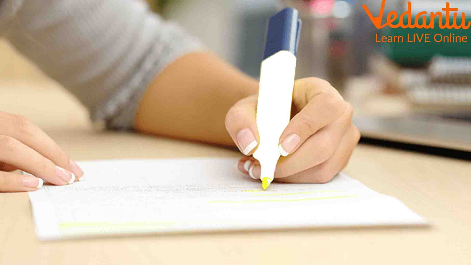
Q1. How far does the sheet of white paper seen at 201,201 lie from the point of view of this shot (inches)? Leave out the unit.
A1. 20.6

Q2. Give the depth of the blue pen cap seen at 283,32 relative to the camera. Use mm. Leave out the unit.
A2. 602

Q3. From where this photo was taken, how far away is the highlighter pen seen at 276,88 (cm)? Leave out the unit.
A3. 58.3

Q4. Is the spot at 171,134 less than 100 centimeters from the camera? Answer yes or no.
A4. yes

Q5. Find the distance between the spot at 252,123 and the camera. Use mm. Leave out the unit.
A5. 582

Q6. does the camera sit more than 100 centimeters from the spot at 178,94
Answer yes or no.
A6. no

